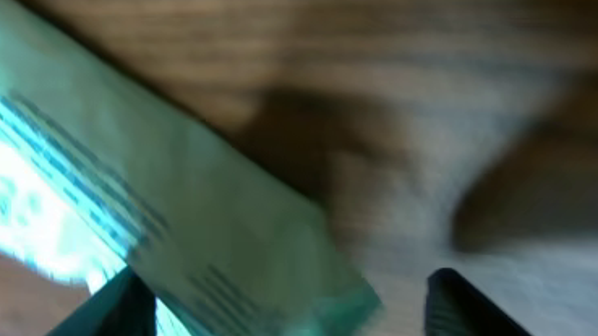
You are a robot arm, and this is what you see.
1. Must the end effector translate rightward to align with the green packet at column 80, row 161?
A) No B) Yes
A
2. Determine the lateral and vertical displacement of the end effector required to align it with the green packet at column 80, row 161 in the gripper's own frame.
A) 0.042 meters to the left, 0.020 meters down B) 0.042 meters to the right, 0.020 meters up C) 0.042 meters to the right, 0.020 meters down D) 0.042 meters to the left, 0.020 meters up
D
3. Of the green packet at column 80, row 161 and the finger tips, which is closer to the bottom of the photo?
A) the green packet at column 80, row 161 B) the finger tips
B
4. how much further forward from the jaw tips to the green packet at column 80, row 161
0.012 meters
